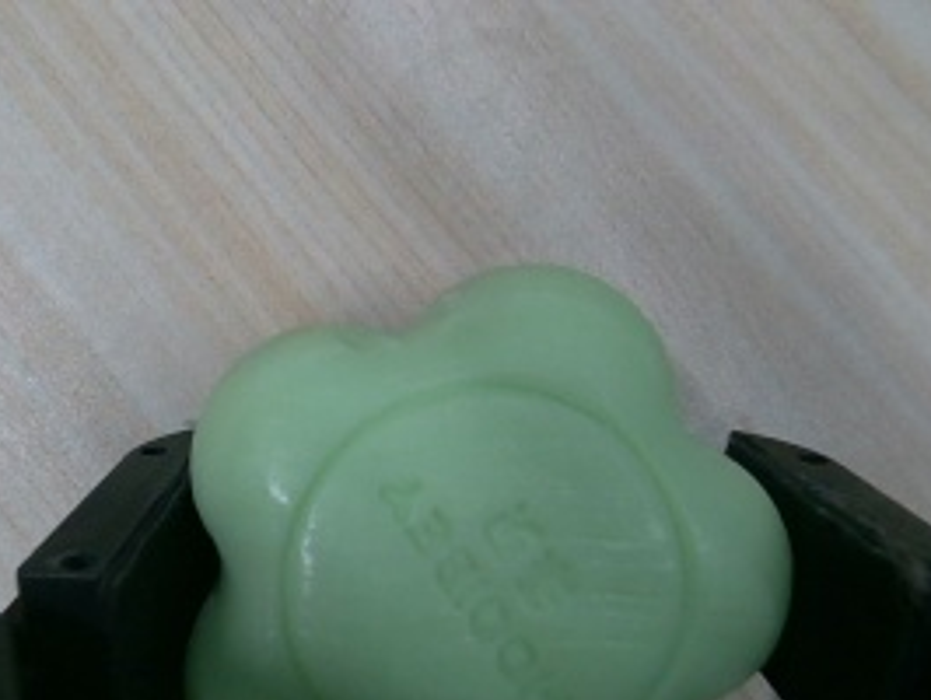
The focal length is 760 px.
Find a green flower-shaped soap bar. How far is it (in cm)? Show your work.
Location: (502, 593)
Endpoints: (222, 553), (785, 553)
Size in pixels = 785 − 222 = 563 px
Physical size ≈ 5.2 cm
Depth = focal length × physical size ÷ size in pixels = 760 × 5.2 ÷ 563 = 7.0 cm
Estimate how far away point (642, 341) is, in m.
0.07
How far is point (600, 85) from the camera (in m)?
0.11
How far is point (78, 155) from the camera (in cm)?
10.5
